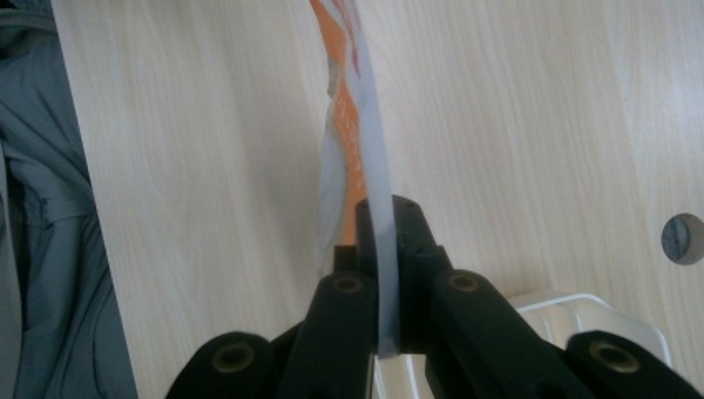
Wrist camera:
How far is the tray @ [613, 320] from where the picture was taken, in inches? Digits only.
10.7
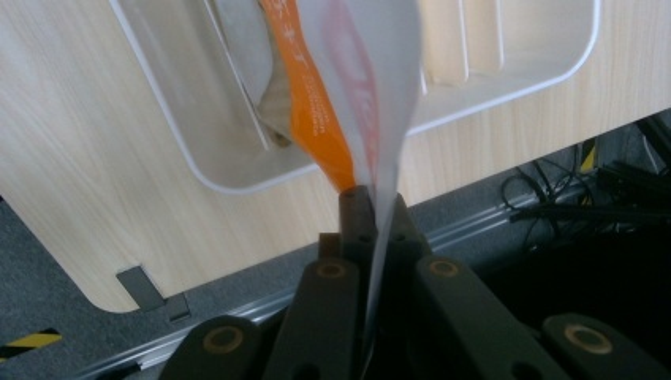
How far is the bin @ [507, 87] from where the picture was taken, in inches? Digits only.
7.9
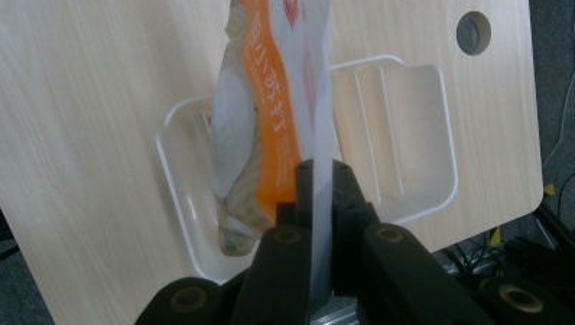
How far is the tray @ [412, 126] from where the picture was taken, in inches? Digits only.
11.8
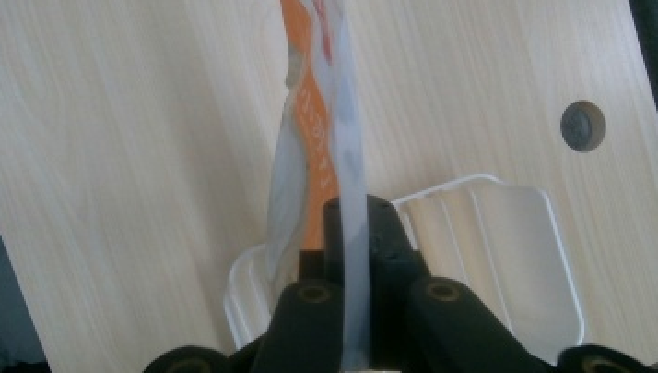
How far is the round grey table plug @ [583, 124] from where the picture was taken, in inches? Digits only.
15.3
